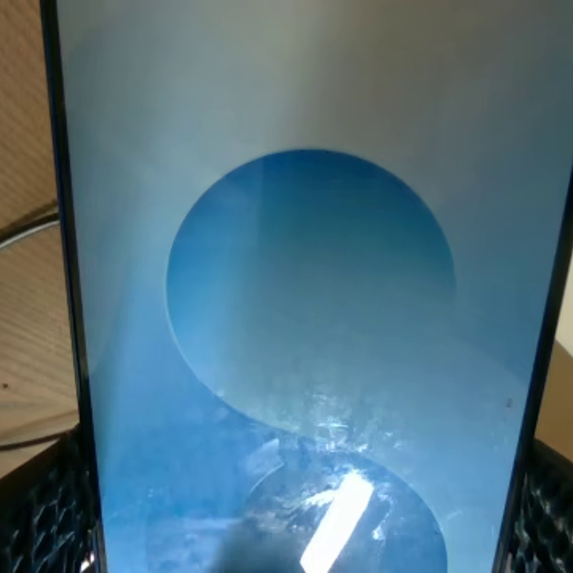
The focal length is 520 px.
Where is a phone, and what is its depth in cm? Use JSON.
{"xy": [323, 150], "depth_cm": 7.2}
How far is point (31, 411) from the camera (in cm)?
33.8
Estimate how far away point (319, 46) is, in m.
0.068
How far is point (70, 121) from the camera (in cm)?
7.3
